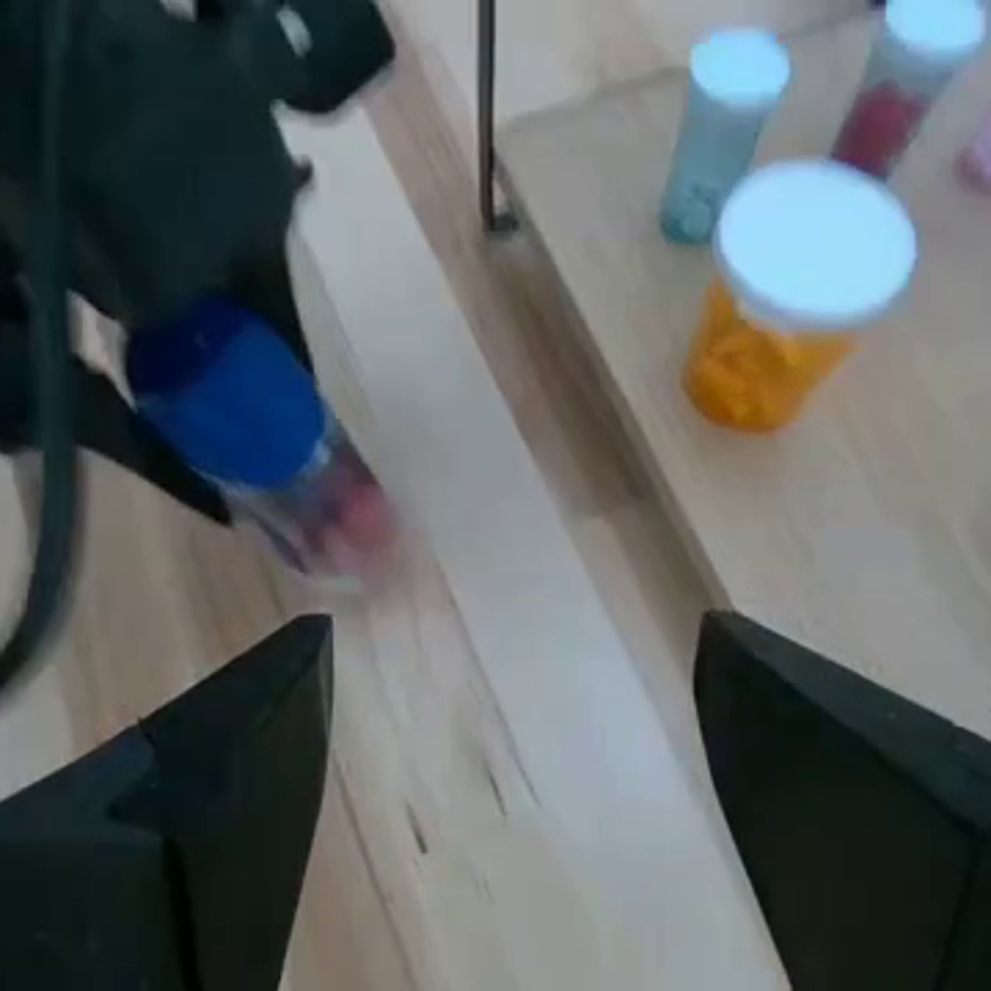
Question: The white cap at x=818, y=246 left of gripper? (Y/N)
Answer: N

Question: To avoid a collision with the blue-capped bottle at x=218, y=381, should the gripper sidestep left or right?
Answer: right

Question: Would the fingertips go beyond being level with the white cap at x=818, y=246 if the gripper moved 20 centimetres the way it points? (Y/N)
Answer: Y

